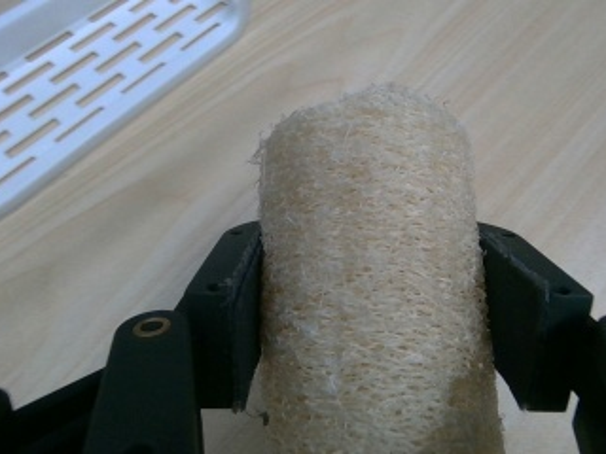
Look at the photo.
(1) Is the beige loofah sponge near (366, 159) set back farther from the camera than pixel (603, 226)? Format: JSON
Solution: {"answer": false}
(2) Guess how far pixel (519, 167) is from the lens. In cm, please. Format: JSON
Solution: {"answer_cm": 15.7}
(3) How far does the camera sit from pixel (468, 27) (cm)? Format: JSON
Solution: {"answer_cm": 18.6}
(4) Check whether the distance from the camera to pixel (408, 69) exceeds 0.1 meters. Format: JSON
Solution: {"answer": true}
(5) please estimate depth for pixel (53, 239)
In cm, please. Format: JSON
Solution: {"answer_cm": 15.1}
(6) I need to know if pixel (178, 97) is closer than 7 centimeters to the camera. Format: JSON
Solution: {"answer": false}
